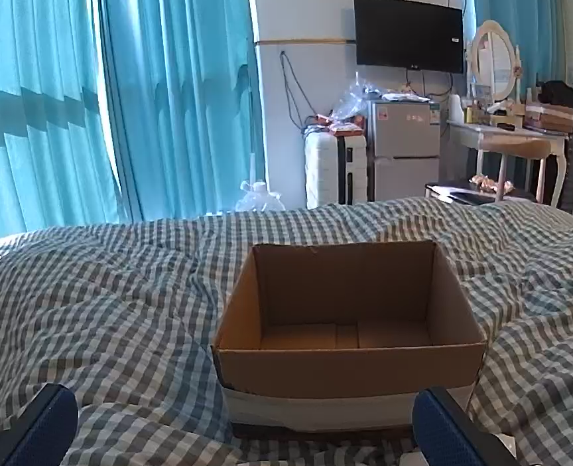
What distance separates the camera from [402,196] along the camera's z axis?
219.4 cm

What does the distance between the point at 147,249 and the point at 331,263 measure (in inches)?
14.86

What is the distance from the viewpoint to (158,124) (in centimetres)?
233.5

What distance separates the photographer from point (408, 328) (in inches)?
18.55

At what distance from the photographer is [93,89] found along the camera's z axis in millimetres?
1994

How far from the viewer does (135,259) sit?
0.647 meters

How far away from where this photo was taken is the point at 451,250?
636 millimetres

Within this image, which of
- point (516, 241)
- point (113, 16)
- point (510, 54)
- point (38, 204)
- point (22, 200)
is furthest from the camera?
point (510, 54)

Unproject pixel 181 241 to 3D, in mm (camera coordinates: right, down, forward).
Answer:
(-191, 15, 727)

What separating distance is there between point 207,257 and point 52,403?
0.574 meters

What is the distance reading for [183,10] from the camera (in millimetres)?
2125

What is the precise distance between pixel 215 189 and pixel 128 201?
0.552 meters

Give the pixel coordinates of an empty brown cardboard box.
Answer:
(349, 341)

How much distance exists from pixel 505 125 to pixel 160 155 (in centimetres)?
207.0

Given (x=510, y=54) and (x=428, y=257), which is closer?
(x=428, y=257)

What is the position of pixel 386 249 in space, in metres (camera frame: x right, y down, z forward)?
(0.114, 0.017, 0.458)

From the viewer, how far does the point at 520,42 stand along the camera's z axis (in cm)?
225.9

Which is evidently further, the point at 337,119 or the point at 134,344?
the point at 337,119
